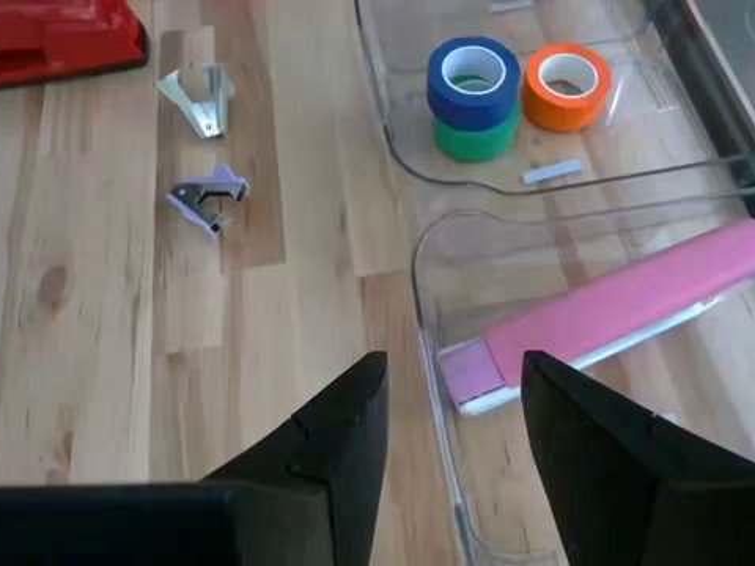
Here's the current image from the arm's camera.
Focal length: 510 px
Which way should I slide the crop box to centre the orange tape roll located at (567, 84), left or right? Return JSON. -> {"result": "right"}
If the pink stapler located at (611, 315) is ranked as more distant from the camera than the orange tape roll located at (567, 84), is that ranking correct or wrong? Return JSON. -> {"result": "wrong"}
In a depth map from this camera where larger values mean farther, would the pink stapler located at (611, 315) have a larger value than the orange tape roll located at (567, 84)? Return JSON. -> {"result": "no"}
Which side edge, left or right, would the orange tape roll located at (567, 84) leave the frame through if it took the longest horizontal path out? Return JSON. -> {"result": "left"}
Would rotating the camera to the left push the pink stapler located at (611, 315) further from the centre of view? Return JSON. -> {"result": "yes"}
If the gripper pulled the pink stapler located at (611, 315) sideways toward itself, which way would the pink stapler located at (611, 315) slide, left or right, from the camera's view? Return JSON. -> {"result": "left"}
